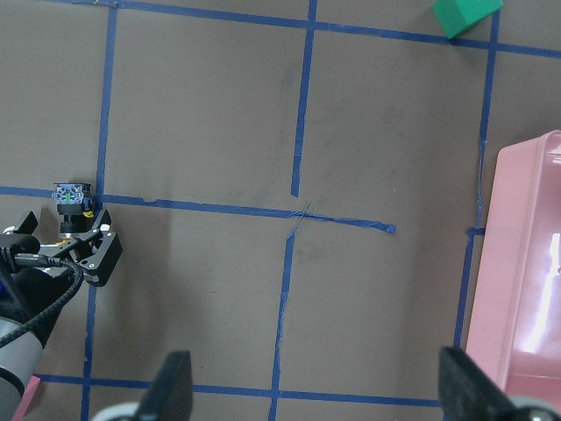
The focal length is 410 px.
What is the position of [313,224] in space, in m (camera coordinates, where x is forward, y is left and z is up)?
(0.520, -0.040, -0.015)

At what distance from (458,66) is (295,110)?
0.700 feet

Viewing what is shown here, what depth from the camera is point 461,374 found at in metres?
0.127

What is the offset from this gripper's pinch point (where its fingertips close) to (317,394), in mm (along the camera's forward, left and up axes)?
(375, -35, -182)

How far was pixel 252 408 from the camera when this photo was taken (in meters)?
0.533

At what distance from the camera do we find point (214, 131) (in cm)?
50.6

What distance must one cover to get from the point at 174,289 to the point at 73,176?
0.189m

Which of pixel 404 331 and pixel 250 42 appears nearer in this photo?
pixel 250 42

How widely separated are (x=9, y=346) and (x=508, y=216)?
20.49 inches

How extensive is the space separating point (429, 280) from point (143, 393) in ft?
1.308

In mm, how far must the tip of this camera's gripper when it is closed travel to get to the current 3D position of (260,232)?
361

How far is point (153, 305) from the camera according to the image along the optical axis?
518 mm

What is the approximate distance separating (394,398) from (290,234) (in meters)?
0.260

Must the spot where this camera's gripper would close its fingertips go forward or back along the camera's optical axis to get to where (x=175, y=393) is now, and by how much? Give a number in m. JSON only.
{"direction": "back", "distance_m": 0.036}

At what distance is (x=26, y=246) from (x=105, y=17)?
286 millimetres

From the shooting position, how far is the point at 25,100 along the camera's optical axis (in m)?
0.495

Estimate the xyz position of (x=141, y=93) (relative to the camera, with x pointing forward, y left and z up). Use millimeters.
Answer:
(500, 172, 146)

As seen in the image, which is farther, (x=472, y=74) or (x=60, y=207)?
(x=472, y=74)

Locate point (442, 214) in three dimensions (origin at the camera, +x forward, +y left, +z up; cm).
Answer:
(52.6, -20.7, -0.3)

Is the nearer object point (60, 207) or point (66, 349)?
point (60, 207)

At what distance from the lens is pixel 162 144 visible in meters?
0.505

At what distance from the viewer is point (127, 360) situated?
52.2 centimetres

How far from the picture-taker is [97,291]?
0.514 m

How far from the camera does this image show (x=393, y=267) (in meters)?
0.528

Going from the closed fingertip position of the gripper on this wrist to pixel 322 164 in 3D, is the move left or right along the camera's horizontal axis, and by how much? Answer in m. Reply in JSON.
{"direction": "right", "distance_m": 0.039}
